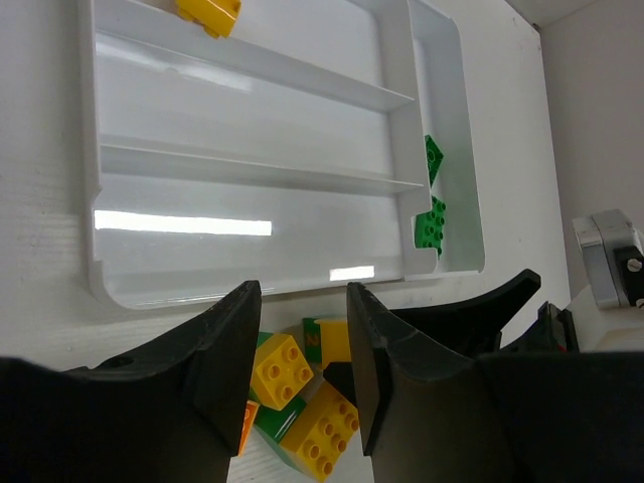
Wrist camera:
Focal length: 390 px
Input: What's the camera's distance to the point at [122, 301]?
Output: Roughly 212 mm
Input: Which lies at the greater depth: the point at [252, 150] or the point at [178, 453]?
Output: The point at [252, 150]
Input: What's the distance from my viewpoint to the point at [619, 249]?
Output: Roughly 176 mm
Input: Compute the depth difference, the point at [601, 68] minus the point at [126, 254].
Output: Roughly 460 mm
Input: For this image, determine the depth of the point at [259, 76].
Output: Roughly 285 mm
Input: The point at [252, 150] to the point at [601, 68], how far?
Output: Roughly 708 mm
